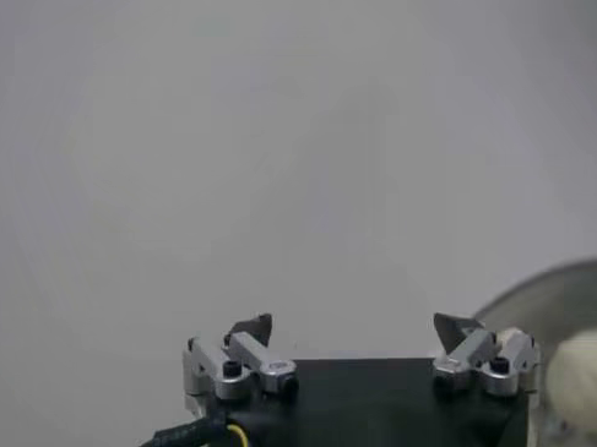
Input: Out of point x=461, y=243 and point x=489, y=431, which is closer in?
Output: Point x=489, y=431, by the look of it.
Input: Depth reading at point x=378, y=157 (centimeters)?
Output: Point x=378, y=157 sits about 61.3 cm away.
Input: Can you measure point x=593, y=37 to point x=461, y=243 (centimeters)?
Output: Somewhere around 44.9 cm.
